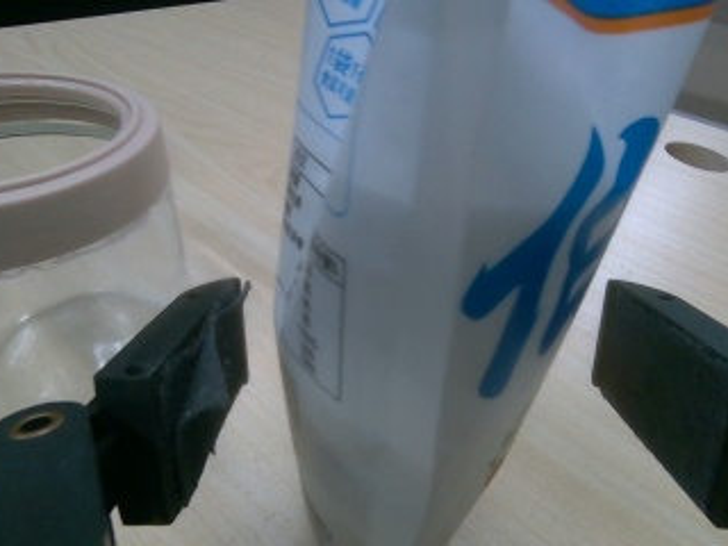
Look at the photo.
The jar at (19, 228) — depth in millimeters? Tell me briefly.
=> The jar at (19, 228) is at a depth of 104 mm.
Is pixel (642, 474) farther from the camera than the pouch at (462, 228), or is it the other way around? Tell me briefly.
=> For pixel (642, 474) versus the pouch at (462, 228), the deeper object is pixel (642, 474).
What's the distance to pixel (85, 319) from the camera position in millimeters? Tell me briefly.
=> In camera coordinates, pixel (85, 319) has a depth of 131 mm.
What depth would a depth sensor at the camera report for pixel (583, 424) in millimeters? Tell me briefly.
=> Pixel (583, 424) is at a depth of 178 mm.
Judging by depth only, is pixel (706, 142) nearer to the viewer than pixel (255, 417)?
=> Nope.
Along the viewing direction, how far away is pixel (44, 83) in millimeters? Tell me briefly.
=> The camera sees pixel (44, 83) at a depth of 147 mm.
